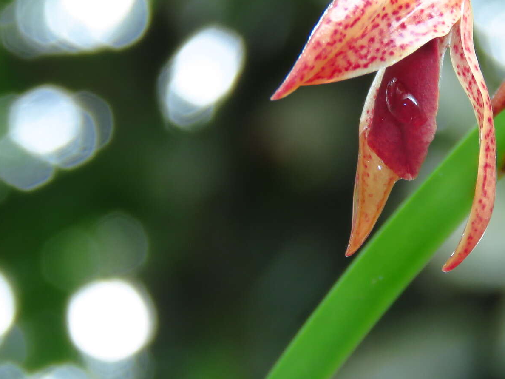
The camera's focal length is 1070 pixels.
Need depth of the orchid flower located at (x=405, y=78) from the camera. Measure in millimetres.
It's 101 millimetres away.
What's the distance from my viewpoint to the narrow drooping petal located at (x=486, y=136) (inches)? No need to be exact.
I'd estimate 4 inches.
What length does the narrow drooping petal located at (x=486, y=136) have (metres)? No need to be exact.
My estimate is 0.02 metres.
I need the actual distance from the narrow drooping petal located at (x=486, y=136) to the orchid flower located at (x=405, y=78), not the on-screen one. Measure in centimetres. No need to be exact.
Approximately 1 centimetre.
